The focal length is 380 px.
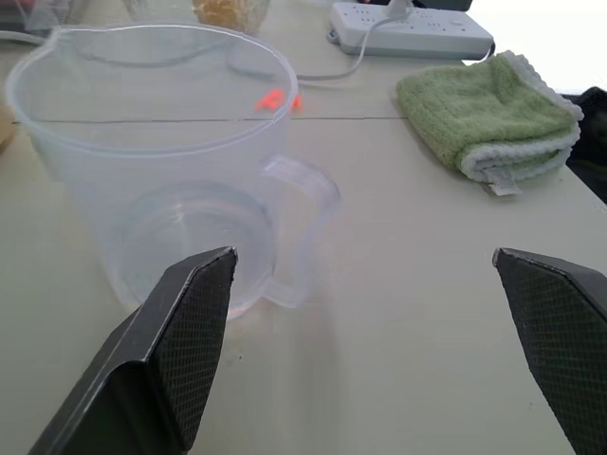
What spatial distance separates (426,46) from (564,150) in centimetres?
21.4

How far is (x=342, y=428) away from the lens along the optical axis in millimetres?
151

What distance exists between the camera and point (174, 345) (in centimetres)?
6.2

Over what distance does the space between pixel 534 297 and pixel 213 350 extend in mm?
69

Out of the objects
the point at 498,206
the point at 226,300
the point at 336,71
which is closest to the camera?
the point at 226,300

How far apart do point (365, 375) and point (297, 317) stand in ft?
0.14

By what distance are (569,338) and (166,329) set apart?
7.2 centimetres

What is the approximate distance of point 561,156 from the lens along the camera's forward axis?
298 mm

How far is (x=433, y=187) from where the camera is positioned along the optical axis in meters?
0.27

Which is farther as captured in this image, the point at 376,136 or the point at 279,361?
the point at 376,136

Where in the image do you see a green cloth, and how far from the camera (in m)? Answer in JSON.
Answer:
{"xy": [488, 114], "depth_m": 0.300}

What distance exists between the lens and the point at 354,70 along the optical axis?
1.227 feet

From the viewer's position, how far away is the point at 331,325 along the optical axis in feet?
0.60

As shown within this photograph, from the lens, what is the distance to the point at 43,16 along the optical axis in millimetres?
348

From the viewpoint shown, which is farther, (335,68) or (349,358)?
(335,68)

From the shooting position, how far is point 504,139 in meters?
0.30

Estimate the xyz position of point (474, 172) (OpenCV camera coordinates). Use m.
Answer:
(0.132, -0.042, 0.283)

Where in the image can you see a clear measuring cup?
(172, 161)

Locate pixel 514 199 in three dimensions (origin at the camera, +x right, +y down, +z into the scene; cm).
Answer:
(15.8, -2.0, 27.5)
